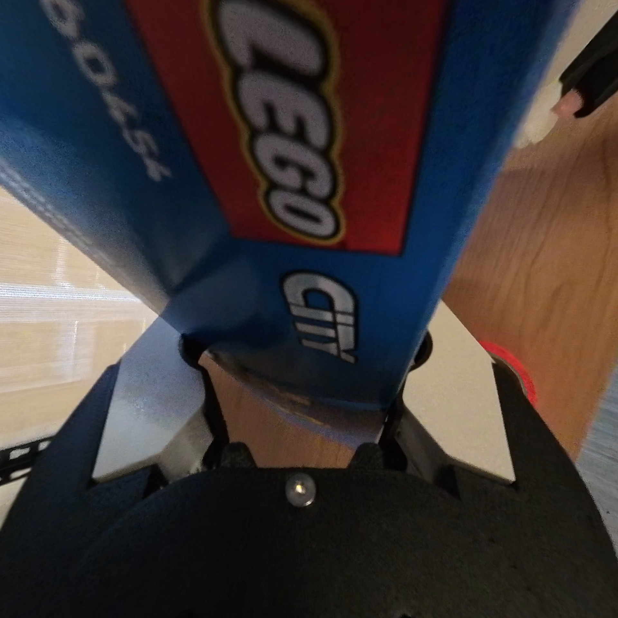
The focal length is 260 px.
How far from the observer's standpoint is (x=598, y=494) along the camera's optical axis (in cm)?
102.6

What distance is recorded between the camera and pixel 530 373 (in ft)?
0.829

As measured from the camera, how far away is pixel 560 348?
24.2 cm

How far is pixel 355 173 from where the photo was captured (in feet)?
0.105

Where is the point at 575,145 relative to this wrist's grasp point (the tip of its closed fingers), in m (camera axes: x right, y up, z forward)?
(0.246, 0.136, 0.086)

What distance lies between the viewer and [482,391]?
0.242 ft

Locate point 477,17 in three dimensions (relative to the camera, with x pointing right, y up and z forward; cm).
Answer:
(1.4, 2.4, 2.1)

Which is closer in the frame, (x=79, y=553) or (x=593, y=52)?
(x=79, y=553)

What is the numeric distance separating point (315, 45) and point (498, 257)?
1.041 feet

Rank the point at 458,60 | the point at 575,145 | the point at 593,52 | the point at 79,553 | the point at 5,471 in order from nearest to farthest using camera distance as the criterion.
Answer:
the point at 458,60
the point at 79,553
the point at 593,52
the point at 575,145
the point at 5,471

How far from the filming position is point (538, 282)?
0.252m

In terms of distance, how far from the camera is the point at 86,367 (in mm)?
434

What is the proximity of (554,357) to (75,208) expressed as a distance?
343 millimetres

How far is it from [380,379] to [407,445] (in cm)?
1.9

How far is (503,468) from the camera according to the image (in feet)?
0.186

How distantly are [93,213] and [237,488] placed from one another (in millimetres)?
60

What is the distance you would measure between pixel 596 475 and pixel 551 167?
4.729 feet

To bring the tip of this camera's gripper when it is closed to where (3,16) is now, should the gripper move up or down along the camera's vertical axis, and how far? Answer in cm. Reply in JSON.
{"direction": "up", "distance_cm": 1.7}

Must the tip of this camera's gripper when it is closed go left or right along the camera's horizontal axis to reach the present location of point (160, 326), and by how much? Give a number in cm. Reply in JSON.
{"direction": "left", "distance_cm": 5.7}

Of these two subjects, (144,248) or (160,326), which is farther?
(160,326)

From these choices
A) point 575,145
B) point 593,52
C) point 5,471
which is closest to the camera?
point 593,52

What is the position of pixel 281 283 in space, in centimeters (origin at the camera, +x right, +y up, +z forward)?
(-0.5, 0.5, 5.1)

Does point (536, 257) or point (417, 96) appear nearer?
point (417, 96)

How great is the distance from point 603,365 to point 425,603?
0.305 metres

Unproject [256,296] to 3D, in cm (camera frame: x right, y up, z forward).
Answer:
(-1.2, 0.3, 5.7)

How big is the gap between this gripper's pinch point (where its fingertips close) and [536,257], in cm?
24.7

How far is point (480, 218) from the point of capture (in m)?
0.279
